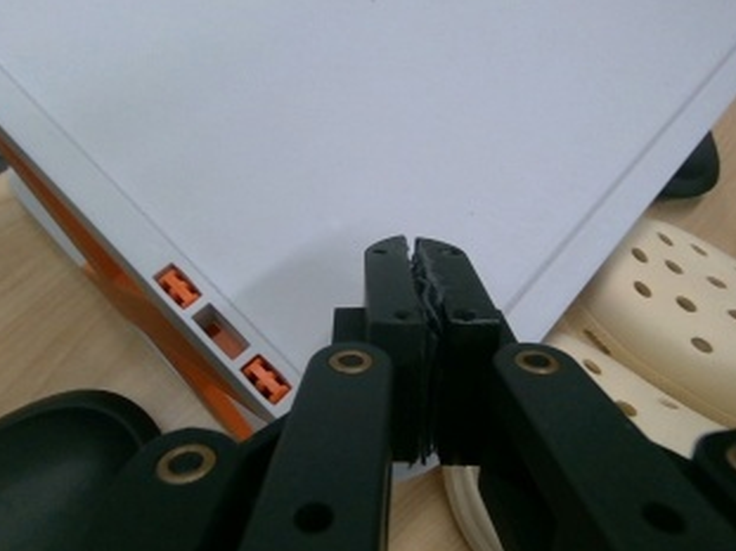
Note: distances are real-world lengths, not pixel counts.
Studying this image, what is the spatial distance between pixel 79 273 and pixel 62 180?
191 mm

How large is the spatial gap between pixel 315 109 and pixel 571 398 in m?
0.10

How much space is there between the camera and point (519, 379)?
0.07m

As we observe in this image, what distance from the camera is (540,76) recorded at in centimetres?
15.1

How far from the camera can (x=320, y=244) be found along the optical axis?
0.341 ft

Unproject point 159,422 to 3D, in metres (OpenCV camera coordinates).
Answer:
(-0.103, 0.072, 0.251)

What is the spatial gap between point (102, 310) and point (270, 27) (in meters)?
0.19

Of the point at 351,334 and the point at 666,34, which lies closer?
the point at 351,334

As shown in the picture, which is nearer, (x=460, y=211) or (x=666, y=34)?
(x=460, y=211)

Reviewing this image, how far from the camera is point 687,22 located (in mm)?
173

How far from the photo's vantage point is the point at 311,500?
0.164 ft

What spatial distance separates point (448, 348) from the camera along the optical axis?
0.08 metres

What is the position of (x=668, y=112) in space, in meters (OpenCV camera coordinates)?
(0.089, -0.049, 0.153)

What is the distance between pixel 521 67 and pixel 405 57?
3.5 centimetres

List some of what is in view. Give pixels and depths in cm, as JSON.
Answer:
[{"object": "box lid", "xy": [356, 121], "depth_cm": 13.4}, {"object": "black flip-flop", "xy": [1, 462], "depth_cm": 20.7}]

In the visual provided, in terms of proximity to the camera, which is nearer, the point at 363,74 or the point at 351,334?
the point at 351,334

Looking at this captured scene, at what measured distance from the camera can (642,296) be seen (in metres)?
0.25

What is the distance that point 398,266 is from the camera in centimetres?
9.2
